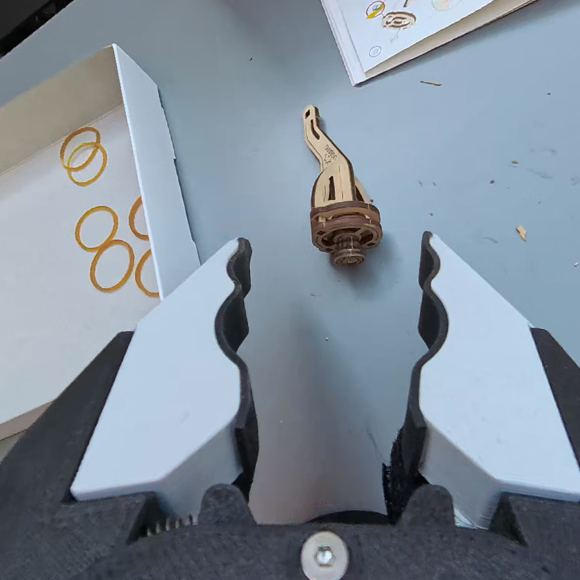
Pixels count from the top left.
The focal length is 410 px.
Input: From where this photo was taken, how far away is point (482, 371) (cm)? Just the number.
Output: 7.7
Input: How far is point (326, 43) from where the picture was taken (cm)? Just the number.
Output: 21.0
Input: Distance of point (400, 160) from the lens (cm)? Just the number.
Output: 17.8
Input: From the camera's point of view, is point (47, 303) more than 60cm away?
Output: no
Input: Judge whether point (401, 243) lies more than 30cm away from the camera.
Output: no
